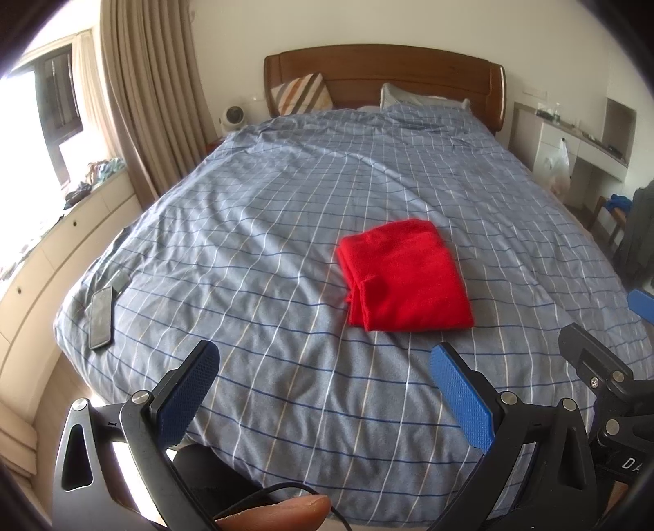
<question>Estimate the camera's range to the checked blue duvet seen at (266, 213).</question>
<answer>The checked blue duvet seen at (266, 213) sits about 58.3 centimetres away.</answer>
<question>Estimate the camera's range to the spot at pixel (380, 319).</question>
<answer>The spot at pixel (380, 319) sits about 31.4 centimetres away.</answer>
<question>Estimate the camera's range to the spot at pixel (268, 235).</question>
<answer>The spot at pixel (268, 235) sits about 51.1 centimetres away.</answer>
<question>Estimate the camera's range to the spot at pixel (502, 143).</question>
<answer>The spot at pixel (502, 143) sits about 149.7 centimetres away.</answer>
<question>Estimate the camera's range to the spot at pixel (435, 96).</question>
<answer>The spot at pixel (435, 96) sits about 131.3 centimetres away.</answer>
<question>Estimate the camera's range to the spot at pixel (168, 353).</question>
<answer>The spot at pixel (168, 353) sits about 33.1 centimetres away.</answer>
